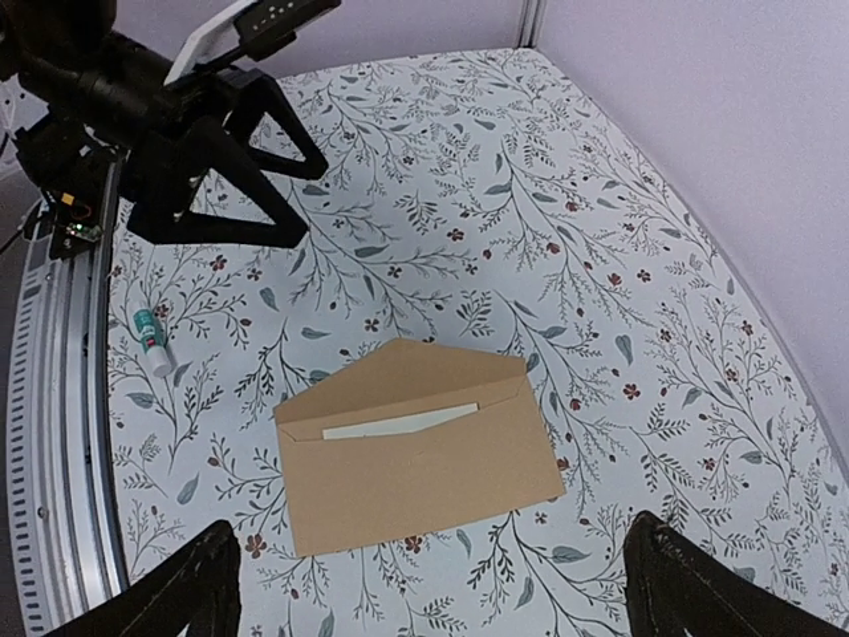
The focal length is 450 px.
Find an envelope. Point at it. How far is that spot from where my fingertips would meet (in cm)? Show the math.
Where the fingertips would meet: at (432, 547), depth ≈ 9.3 cm
Envelope: at (376, 490), depth ≈ 33.2 cm
Forward = object depth - fingertip depth = 33.2 - 9.3 = 23.9 cm
Right of the fingertips ≈ -4.0 cm
Down from the fingertips ≈ 8.3 cm
Distance = √(forward² + right² + down²) = √(23.9² + (-4.0)² + 8.3²) = 25.6 cm
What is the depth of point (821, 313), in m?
0.382
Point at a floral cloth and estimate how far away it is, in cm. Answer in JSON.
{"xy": [484, 215], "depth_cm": 48.6}
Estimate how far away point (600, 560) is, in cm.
31.0
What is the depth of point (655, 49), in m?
0.498
